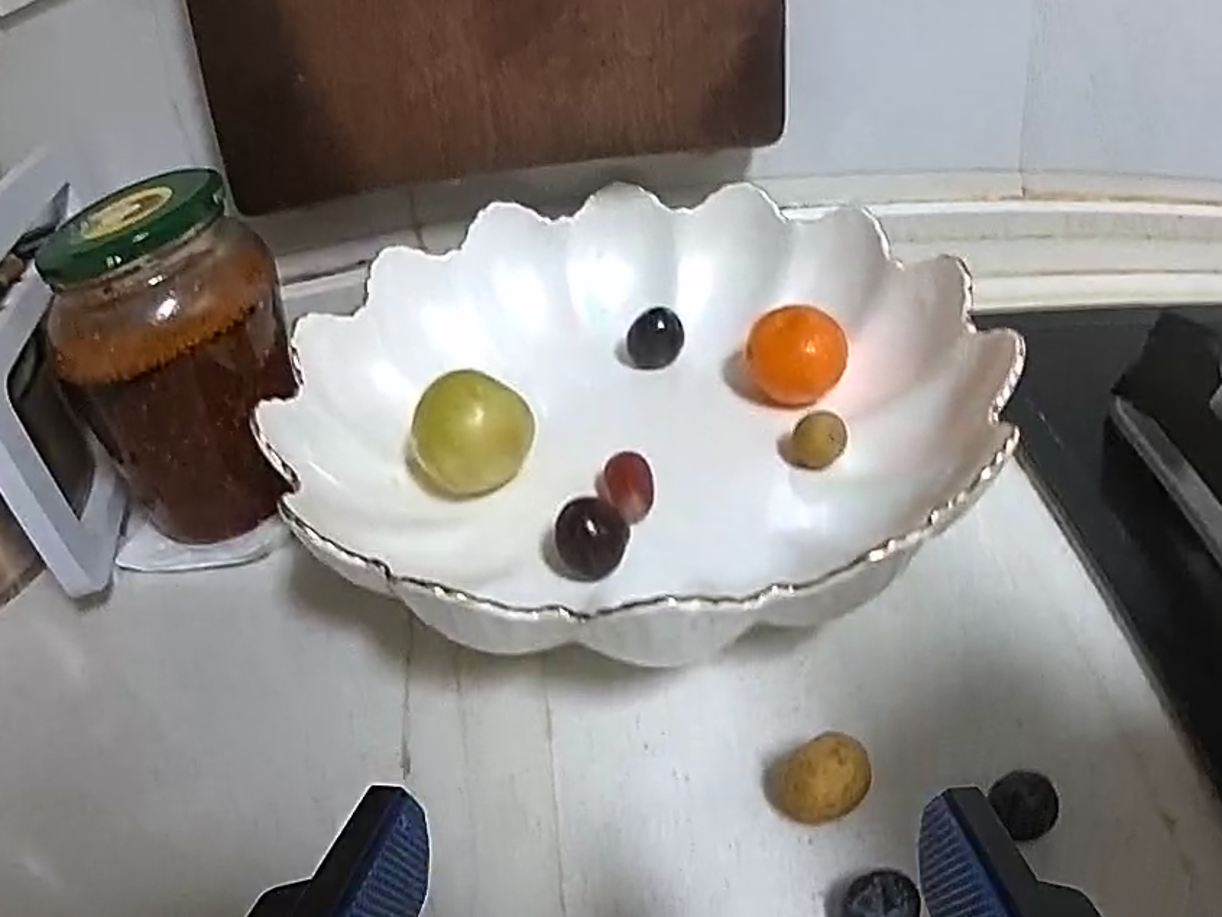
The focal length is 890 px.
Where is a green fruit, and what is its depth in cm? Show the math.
Pixel: (469, 427)
Endpoints: (441, 492), (496, 380)
Size in the image = √((496 − 441)² + (492 − 380)²) = 125 px
Real size ≈ 4.8 cm
Depth = focal length × real size / size in the image = 890 × 4.8 / 125 = 34.2 cm
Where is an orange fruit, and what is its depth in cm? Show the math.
Pixel: (799, 347)
Endpoints: (783, 406), (808, 305)
Size in the image = √((808 − 783)² + (406 − 305)²) = 104 px
Real size ≈ 4.5 cm
Depth = focal length × real size / size in the image = 890 × 4.5 / 104 = 38.5 cm
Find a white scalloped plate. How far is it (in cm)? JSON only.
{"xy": [751, 537], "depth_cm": 33.2}
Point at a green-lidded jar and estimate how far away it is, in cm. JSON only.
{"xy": [164, 321], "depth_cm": 28.2}
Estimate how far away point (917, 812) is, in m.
0.26
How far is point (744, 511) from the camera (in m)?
0.34
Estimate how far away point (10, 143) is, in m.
0.33
